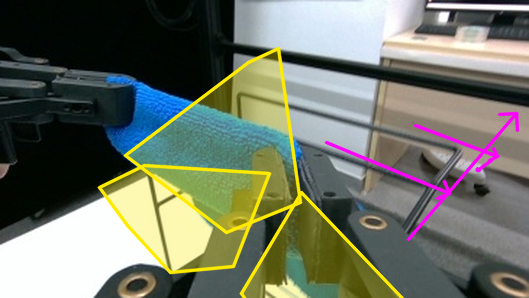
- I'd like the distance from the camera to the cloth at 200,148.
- 15.3 cm
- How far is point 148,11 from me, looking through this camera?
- 134.1 cm
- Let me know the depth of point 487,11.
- 130.8 cm
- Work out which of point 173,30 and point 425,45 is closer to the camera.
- point 425,45
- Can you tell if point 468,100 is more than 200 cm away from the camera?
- no
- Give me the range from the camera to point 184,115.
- 16.2 cm
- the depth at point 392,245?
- 6.1 cm
